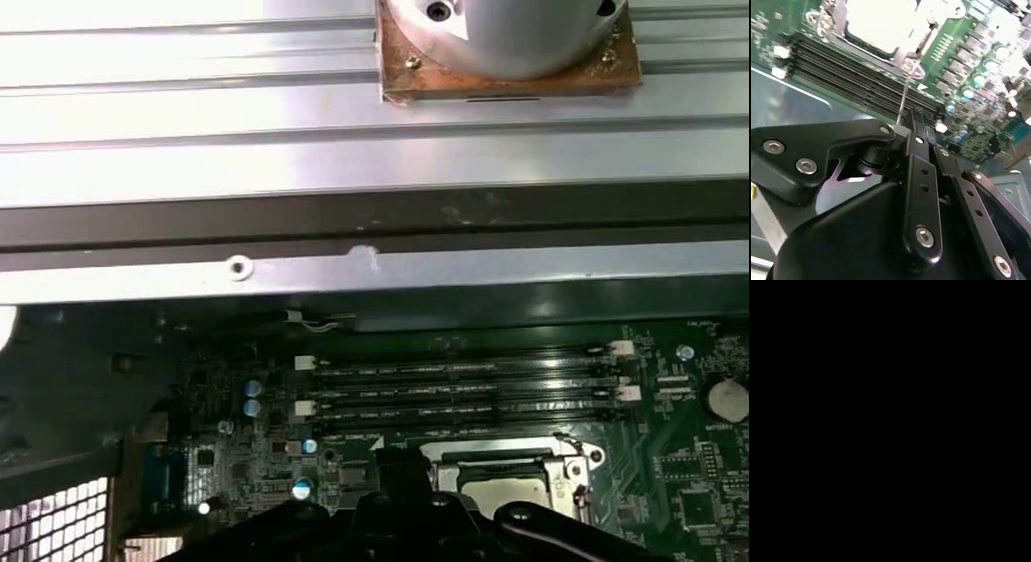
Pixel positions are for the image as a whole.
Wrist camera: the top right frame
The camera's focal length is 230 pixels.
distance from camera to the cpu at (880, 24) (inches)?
About 6.6 in
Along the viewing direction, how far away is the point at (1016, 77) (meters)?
About 0.187 m
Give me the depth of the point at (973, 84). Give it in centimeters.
About 19.6 cm
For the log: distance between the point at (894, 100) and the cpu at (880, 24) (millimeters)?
About 69 mm
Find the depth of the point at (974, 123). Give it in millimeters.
About 223 mm
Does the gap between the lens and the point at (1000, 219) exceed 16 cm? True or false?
False
